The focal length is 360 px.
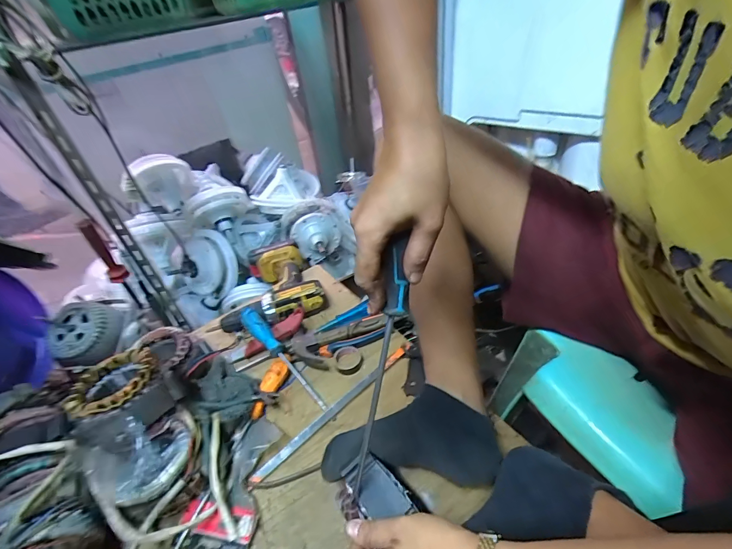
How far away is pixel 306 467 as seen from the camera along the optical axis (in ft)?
1.553

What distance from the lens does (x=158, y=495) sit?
41.2cm

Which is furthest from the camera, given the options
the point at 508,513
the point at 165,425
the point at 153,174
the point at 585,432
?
the point at 153,174

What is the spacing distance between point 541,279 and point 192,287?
73.0 cm

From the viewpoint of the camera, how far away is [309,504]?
1.449 feet

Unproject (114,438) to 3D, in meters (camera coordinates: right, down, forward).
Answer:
(-0.293, 0.191, 0.419)

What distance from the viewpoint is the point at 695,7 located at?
140mm

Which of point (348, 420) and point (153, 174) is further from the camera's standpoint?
point (153, 174)

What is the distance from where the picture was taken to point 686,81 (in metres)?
0.152

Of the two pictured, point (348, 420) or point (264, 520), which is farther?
point (348, 420)

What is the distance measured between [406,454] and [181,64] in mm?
1067

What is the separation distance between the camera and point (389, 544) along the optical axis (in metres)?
0.298

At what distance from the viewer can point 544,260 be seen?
1.375 ft

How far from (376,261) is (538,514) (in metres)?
0.284

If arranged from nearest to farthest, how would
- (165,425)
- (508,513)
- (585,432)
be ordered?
(508,513), (585,432), (165,425)

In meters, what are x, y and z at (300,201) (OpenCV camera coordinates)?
(-0.161, -0.180, 0.883)

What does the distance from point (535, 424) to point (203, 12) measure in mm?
1028

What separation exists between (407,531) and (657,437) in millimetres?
288

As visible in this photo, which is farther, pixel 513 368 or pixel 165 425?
pixel 513 368

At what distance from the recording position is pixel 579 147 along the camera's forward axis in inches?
30.44

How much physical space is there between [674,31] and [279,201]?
2.598 ft

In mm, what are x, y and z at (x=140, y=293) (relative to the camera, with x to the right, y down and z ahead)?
(-380, 33, 605)

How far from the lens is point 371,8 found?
243mm
